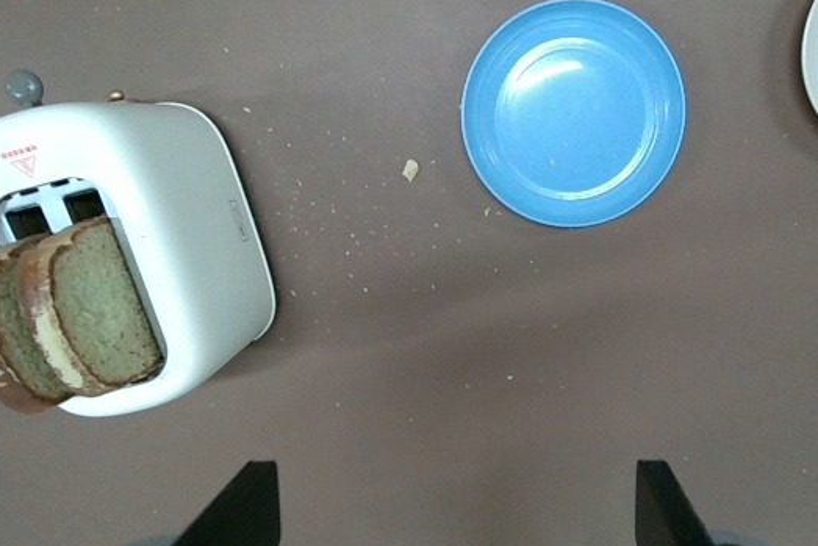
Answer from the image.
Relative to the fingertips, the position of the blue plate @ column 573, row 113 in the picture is higher.
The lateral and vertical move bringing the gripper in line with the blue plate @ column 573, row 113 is 8 cm right and 15 cm up.
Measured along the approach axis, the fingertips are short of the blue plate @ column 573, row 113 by 40 cm.
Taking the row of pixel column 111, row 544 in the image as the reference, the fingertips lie above it.
